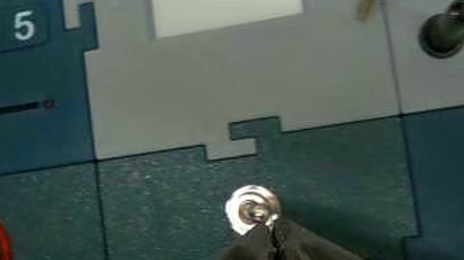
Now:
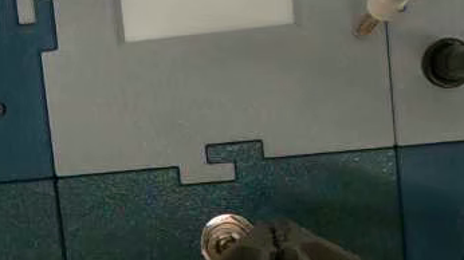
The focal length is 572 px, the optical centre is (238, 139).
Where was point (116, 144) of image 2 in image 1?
[149, 127]
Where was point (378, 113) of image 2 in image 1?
[382, 85]
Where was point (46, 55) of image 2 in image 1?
[88, 54]
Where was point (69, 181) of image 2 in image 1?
[107, 163]
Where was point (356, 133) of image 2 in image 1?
[363, 105]
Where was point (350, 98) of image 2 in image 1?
[356, 74]
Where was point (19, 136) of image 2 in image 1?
[65, 125]
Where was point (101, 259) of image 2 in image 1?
[136, 234]
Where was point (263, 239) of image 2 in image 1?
on the gripper
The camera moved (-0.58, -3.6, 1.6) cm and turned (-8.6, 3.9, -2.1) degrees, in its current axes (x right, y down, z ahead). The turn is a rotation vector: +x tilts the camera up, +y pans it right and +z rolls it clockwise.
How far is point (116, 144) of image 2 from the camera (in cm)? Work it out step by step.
Same point in image 1: (149, 127)
Lens distortion: small
Without the rotation = (149, 127) rotated by (8.6, -3.9, 2.1) degrees = (109, 35)
Shift in y = 35 - 144 = -109 px
Pixels from centre = 35 - 139 = -104 px
Depth = (focal length * move down - pixels from centre * move ahead) / shift = (572 * (-3.6) - (-104) * 1.6) / (-109) = (-2059.2 - (-166.4)) / (-109) = -1892.8 / (-109) = 17.4 cm
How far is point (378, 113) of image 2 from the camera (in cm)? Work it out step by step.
Same point in image 1: (382, 85)
Lens distortion: small
Without the rotation = (382, 85) rotated by (8.6, -3.9, 2.1) degrees = (348, 3)
Shift in y = 3 - 113 = -110 px
Pixels from centre = 3 - 139 = -136 px
Depth = (focal length * move down - pixels from centre * move ahead) / shift = (572 * (-3.6) - (-136) * 1.6) / (-110) = (-2059.2 - (-217.6)) / (-110) = -1841.6 / (-110) = 16.7 cm
